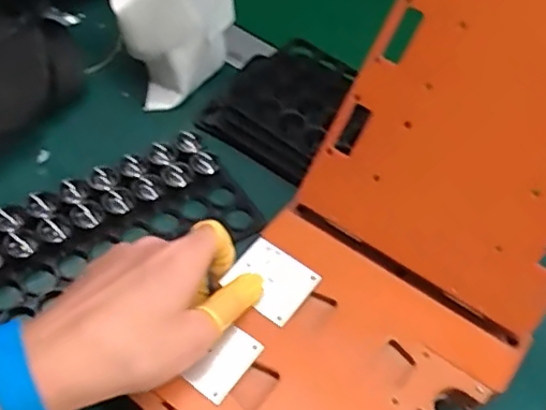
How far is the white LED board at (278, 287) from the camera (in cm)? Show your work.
Opposite edges: (239, 257), (302, 303)
True span ≈ 4.8 cm
Apparent span = √((302 - 239)² + (303 - 257)²) = 78 px
Focal length ≈ 620 px
Distance from the camera = focal length × true span / apparent span = 620 × 4.8 / 78 = 38.2 cm
